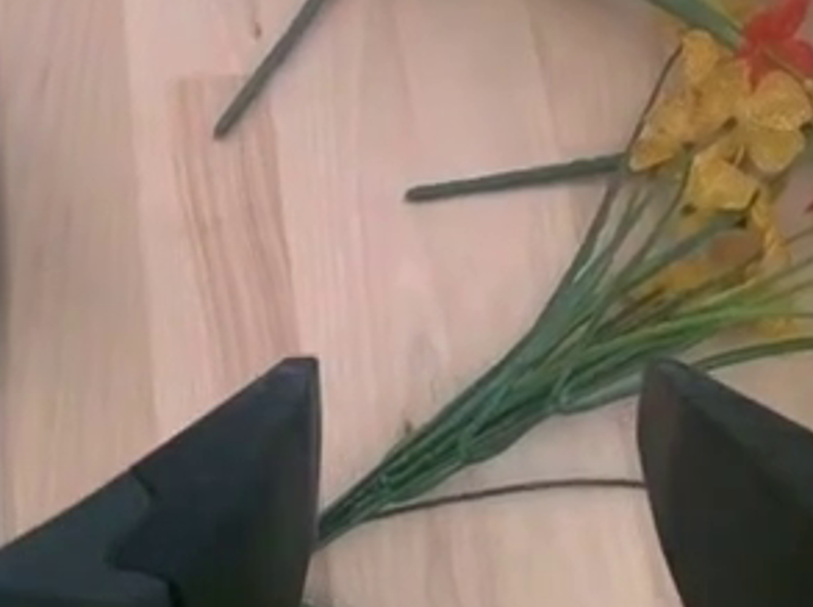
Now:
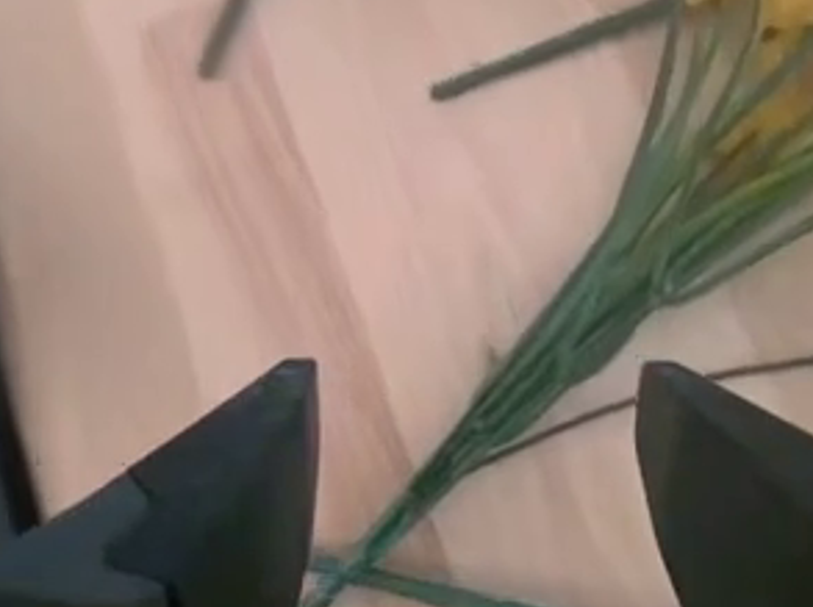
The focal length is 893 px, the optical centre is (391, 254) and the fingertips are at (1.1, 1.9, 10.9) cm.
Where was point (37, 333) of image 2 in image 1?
[18, 324]
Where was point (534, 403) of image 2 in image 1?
[433, 472]
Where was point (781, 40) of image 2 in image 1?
[696, 216]
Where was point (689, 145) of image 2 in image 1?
[607, 285]
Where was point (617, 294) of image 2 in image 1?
[520, 396]
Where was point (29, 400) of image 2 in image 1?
[0, 383]
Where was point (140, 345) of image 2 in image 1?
[110, 354]
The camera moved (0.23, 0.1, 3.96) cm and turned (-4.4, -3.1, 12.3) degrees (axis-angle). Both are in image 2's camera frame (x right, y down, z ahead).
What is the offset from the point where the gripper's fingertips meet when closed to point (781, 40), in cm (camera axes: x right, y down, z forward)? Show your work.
Same point in image 1: (696, 216)
Lens distortion: small
Without the rotation = (696, 216) rotated by (4.4, 3.1, -12.3) degrees = (731, 75)
Shift in x = 731 - 781 = -50 px
Pixels from centre = 731 - 391 = 340 px
Depth = (focal length · move right - pixels from centre · move ahead) / shift = (893 · 0.23 - 340 · 3.96) / (-50) = (205.39 - 1346.4) / (-50) = -1141.01 / (-50) = 22.8 cm
Right of the camera = (x - centre x) · depth / focal length = (781 - 391) · 22.8 / 893 = 10.0 cm
Down from the camera = (y - centre y) · depth / focal length = (40 - 254) · 22.8 / 893 = -5.5 cm
From the fingertips = (right, down, depth) - fingertips = (10.0, -5.5, 22.8) - (1.1, 1.9, 10.9) = (8.9, -7.4, 11.9) cm
Between the fingers? no
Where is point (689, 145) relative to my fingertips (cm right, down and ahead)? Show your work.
Same point in image 1: (607, 285)
Lens distortion: small
Without the rotation = (607, 285) rotated by (4.4, 3.1, -12.3) degrees = (653, 164)
Shift in x = 653 - 689 = -36 px
Pixels from centre = 653 - 391 = 262 px
Depth = (focal length · move right - pixels from centre · move ahead) / shift = (893 · 0.23 - 262 · 3.96) / (-36) = (205.39 - 1037.52) / (-36) = -832.13 / (-36) = 23.1 cm
Right of the camera = (x - centre x) · depth / focal length = (689 - 391) · 23.1 / 893 = 7.7 cm
Down from the camera = (y - centre y) · depth / focal length = (145 - 254) · 23.1 / 893 = -2.8 cm
From the fingertips = (right, down, depth) - fingertips = (7.7, -2.8, 23.1) - (1.1, 1.9, 10.9) = (6.6, -4.7, 12.2) cm
Between the fingers? no
